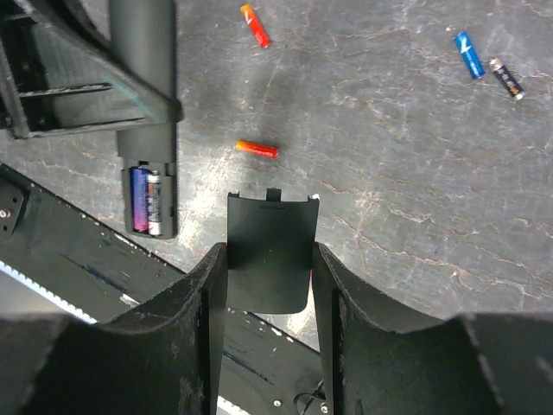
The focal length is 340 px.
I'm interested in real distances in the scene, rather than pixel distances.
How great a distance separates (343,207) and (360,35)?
0.165 m

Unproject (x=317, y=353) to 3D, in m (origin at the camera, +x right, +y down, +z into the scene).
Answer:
(0.048, 0.162, 0.376)

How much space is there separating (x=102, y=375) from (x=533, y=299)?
40.1 centimetres

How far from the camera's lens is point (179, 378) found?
62mm

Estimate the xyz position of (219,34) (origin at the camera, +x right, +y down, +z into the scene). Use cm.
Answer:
(-5.5, -17.4, 33.6)

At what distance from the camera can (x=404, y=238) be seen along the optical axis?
1.108 feet

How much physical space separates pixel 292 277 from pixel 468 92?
10.52 inches

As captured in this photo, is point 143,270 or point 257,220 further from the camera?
point 143,270

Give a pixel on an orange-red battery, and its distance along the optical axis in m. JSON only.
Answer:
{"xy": [257, 149], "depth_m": 0.339}

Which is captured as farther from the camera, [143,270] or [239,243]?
[143,270]

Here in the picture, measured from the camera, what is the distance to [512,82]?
291mm

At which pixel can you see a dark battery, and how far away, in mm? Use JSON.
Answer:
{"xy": [504, 79], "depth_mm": 292}

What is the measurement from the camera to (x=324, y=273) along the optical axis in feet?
0.361

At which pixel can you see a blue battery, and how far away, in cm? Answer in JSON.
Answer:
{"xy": [467, 54], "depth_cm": 29.3}

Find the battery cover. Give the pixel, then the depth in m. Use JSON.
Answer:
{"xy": [267, 225], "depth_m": 0.142}

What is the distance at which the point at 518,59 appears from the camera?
0.967 ft

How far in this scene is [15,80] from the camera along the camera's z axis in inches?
7.14

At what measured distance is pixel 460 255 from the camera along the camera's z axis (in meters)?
0.331

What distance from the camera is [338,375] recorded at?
0.083 meters

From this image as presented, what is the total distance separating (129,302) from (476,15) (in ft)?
1.519

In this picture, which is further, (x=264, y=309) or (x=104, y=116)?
(x=104, y=116)
